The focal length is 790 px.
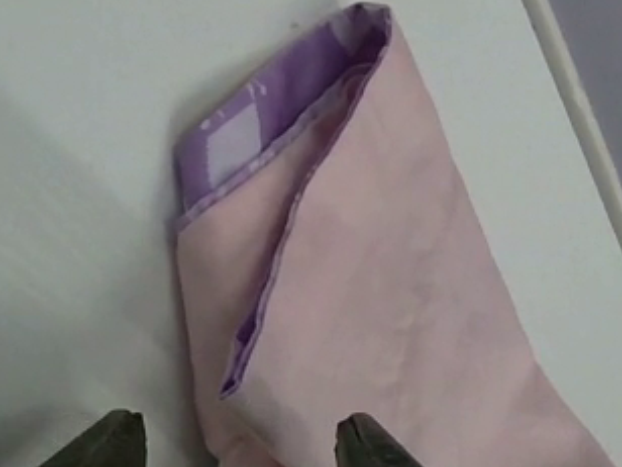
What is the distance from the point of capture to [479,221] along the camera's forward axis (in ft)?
0.89

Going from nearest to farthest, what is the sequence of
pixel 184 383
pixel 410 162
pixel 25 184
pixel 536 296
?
1. pixel 25 184
2. pixel 184 383
3. pixel 410 162
4. pixel 536 296

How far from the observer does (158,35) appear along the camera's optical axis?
17.0cm

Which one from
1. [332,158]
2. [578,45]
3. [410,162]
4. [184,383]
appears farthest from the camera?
[578,45]

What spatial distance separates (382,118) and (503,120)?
9.1 cm

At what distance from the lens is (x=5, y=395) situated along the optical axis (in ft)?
0.45

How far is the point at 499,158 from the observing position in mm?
286

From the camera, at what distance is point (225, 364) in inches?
6.61

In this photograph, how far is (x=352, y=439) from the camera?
0.13m

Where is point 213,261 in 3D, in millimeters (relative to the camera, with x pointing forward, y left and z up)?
(170, 21, -6)

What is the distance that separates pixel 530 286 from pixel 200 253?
0.17m

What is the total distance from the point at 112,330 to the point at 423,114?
0.382 ft

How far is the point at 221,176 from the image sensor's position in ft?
0.57

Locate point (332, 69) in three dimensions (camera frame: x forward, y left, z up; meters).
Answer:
(0.211, -0.005, 0.041)

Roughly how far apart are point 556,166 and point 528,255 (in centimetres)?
4.8

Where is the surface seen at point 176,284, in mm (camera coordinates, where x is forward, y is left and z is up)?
(170, 29, -11)

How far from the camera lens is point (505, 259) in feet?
0.94

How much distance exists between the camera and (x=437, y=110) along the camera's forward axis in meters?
0.25

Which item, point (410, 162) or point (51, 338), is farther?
point (410, 162)

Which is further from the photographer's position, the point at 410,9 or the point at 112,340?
the point at 410,9

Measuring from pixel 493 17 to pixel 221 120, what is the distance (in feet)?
0.48

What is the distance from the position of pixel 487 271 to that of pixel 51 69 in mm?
155

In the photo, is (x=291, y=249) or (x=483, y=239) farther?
(x=483, y=239)
